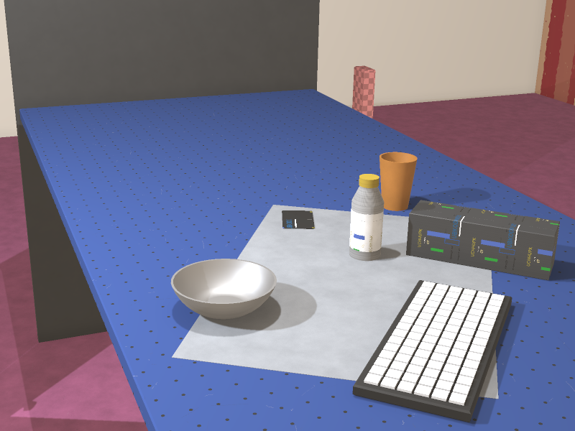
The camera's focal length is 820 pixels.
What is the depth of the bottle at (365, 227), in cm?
126.8
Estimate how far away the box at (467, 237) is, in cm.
120.0
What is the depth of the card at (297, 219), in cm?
137.5
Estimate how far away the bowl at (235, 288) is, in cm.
108.2
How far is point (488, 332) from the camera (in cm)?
102.0
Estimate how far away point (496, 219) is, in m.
1.242
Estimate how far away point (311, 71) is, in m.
2.411
